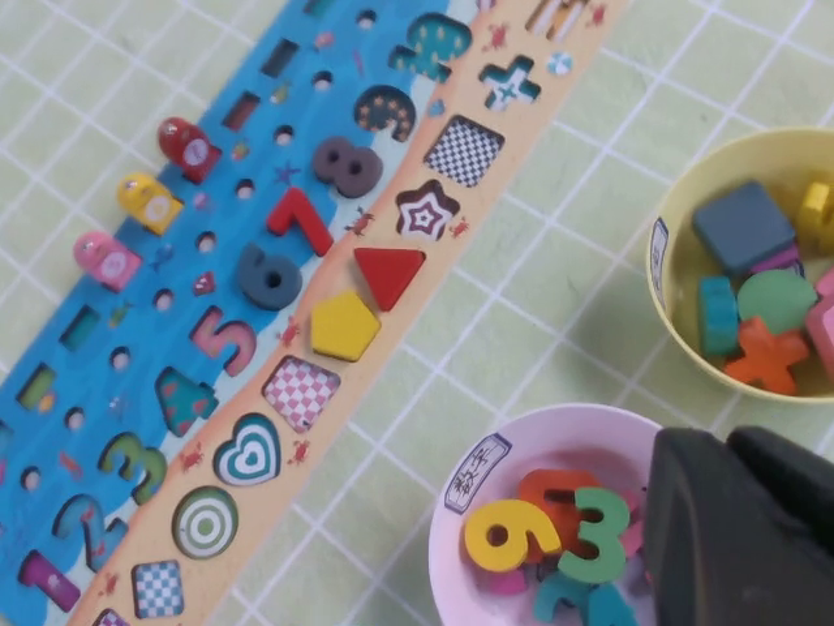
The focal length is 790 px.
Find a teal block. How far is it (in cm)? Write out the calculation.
Location: (717, 317)
Endpoints: (719, 277), (719, 355)
Apparent span = 355 - 277 = 78 px
Actual span ≈ 3.4 cm
Depth = focal length × actual span / apparent span = 790 × 3.4 / 78 = 34.4 cm
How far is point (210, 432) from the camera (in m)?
0.401
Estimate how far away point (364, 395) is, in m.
0.391
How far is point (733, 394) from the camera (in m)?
0.352
